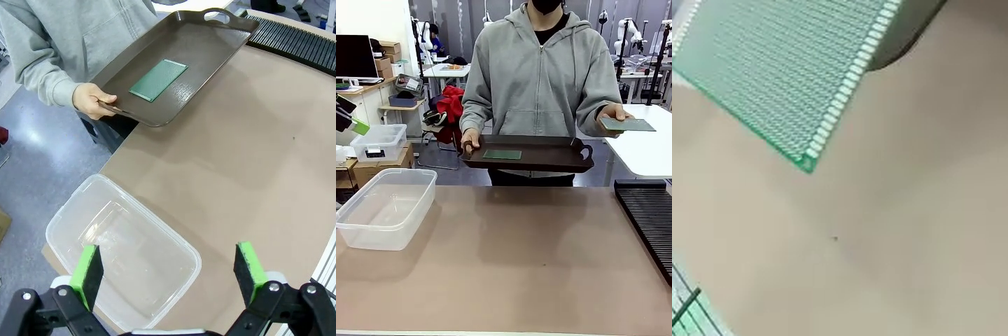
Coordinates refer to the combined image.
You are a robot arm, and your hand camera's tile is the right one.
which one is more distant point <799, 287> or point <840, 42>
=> That would be point <799, 287>.
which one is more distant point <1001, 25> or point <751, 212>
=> That would be point <751, 212>.
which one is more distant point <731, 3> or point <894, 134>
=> That would be point <894, 134>.
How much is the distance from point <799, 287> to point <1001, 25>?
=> About 36.3 centimeters, straight-line.
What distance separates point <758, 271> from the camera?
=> Estimated at 67.2 centimeters.
